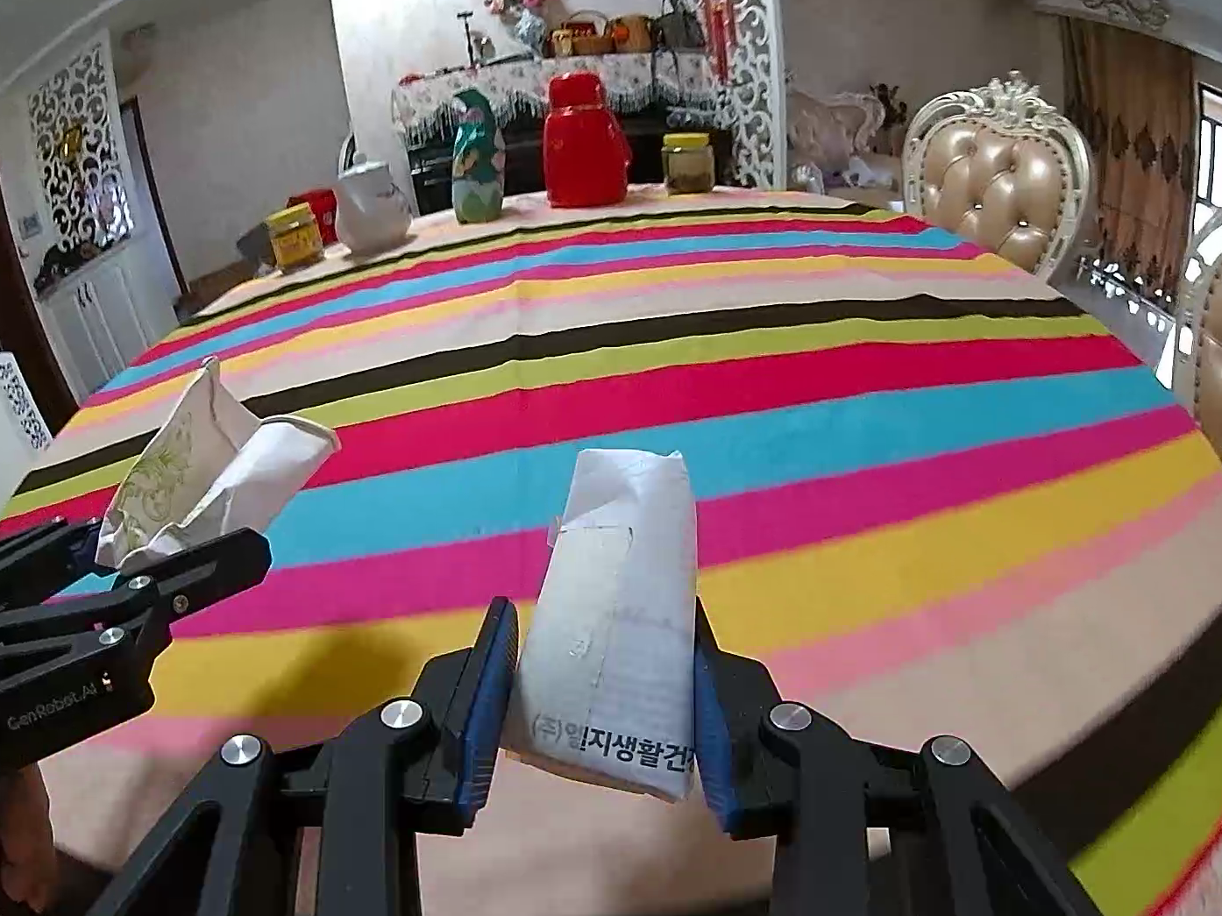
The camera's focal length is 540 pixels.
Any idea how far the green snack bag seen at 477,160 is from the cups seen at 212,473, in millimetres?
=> 779 mm
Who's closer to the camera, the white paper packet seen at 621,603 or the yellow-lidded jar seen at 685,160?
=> The white paper packet
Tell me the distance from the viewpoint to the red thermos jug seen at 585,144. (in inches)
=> 29 in
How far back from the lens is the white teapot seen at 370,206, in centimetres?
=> 69 cm
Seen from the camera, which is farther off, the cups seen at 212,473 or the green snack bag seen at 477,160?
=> The green snack bag
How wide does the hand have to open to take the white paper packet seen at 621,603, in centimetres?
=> 3 cm
